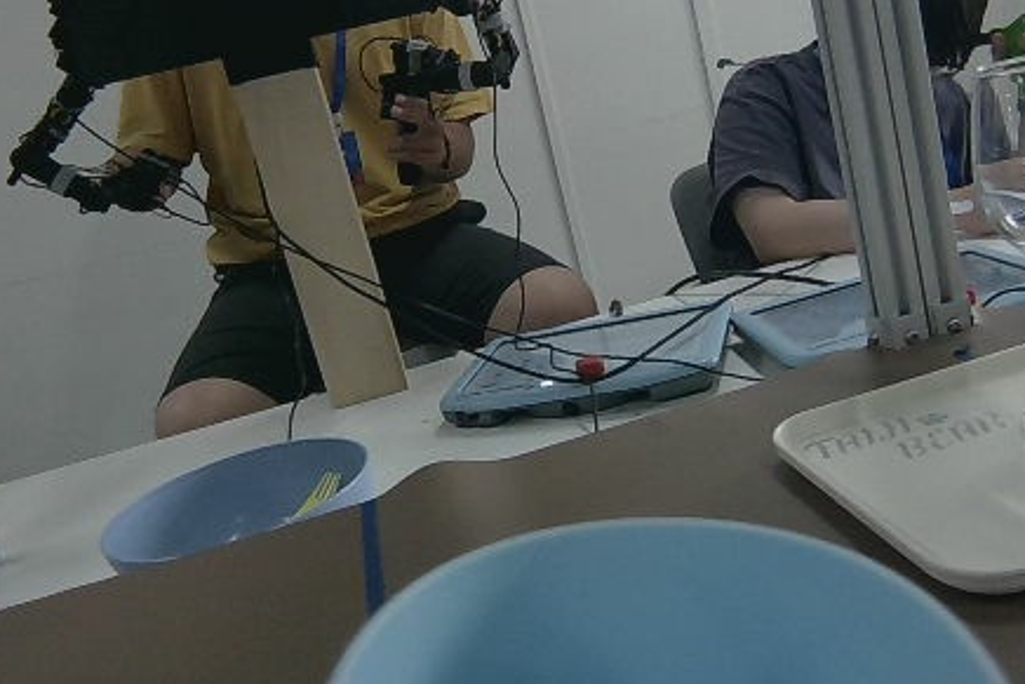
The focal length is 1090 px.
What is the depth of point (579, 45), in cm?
257.0
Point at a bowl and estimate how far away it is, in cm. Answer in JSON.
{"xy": [271, 487], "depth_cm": 89.7}
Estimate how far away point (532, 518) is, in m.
0.635
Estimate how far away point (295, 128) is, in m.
1.041
